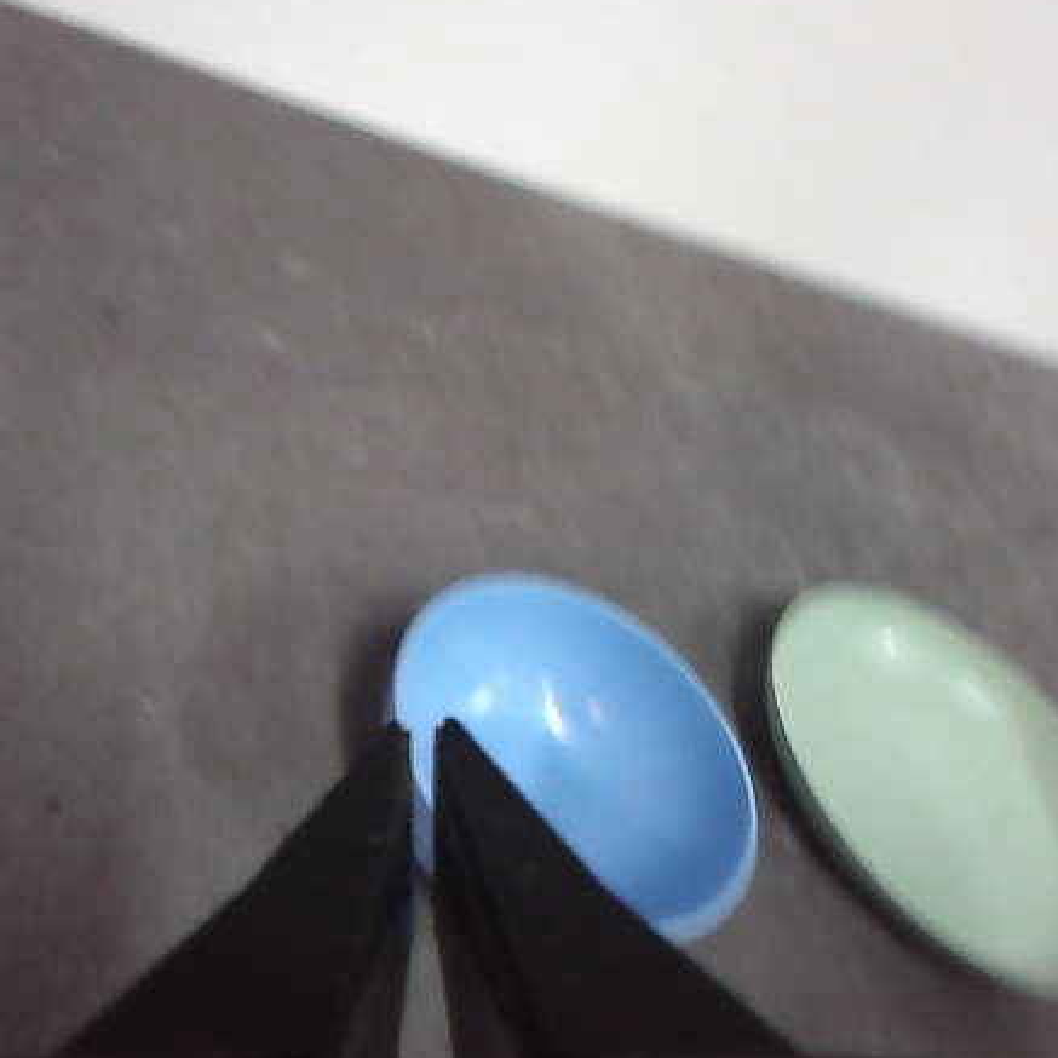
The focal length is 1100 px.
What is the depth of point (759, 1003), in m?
0.394
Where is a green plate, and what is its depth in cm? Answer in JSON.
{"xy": [943, 773], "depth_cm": 52.3}
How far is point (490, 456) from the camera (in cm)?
54.8
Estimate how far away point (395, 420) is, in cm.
53.5
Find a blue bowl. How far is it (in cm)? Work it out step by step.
Pixel: (570, 693)
Edge pixels: (393, 695), (755, 802)
Size in pixels = sqrt((755 - 393)**2 + (802 - 695)**2) = 377 px
Real size ~ 13.4 cm
Distance = focal length * real size / size in pixels = 1100 * 13.4 / 377 = 39.1 cm
